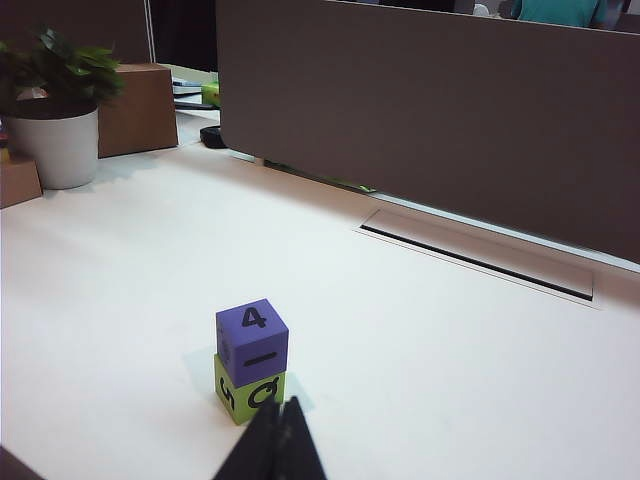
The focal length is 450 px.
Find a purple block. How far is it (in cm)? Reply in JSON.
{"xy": [252, 334], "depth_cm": 39.3}
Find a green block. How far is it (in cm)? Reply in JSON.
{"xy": [243, 400], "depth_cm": 41.6}
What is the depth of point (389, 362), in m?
0.519
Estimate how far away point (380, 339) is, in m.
0.550
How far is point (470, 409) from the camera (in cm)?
47.1
